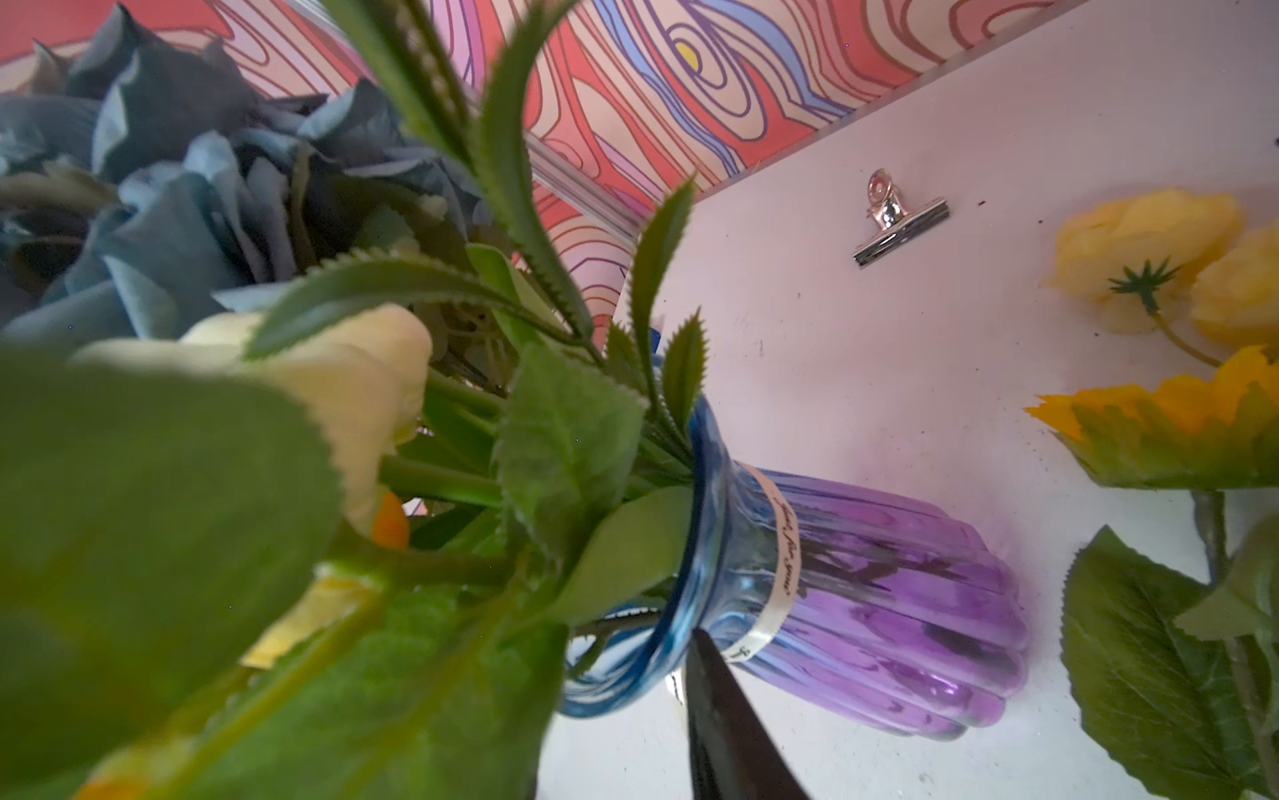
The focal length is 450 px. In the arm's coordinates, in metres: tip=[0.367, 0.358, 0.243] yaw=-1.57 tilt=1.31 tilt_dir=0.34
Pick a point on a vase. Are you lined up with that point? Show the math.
Vase: at (899, 643)
Going straight down, the gripper lands at: (958, 722)
Offset right in the picture ~ 0.005 m, ignoring height (the point only appears left of the landing spot because of the viewpoint)
Offset up in the picture ~ 0.020 m
Picture right, in the arm's axes = (cos(yaw), sin(yaw)) = (cos(-1.57), sin(-1.57)) = (0.001, -1.000)
Picture up, in the arm's axes = (-sin(yaw), cos(yaw)) = (1.000, 0.001)
Move = offset right * picture right + offset up * picture up = 0.005 * (0.001, -1.000) + 0.020 * (1.000, 0.001) = (0.020, -0.005) m
Target = tip + move = (0.367, 0.358) + (0.020, -0.005) = (0.387, 0.353) m
Distance to move = sqrt(0.020**2 + (-0.005)**2) = 0.021 m
Lined up (within 0.02 m)? 0.021 >= 0.02, so no
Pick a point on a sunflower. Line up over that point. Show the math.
Sunflower: at (1134, 443)
Going straight down, the gripper lands at: (958, 722)
Offset right in the picture ~ 0.093 m
Offset up in the picture ~ 0.076 m
Picture right, in the arm's axes = (cos(yaw), sin(yaw)) = (cos(-1.57), sin(-1.57)) = (0.001, -1.000)
Picture up, in the arm's axes = (-sin(yaw), cos(yaw)) = (1.000, 0.001)
Move = offset right * picture right + offset up * picture up = 0.093 * (0.001, -1.000) + 0.076 * (1.000, 0.001) = (0.076, -0.093) m
Target = tip + move = (0.367, 0.358) + (0.076, -0.093) = (0.443, 0.265) m
Distance to move = sqrt(0.076**2 + (-0.093)**2) = 0.120 m
Lined up before the move (within 0.02 m)? 0.120 >= 0.02, so no
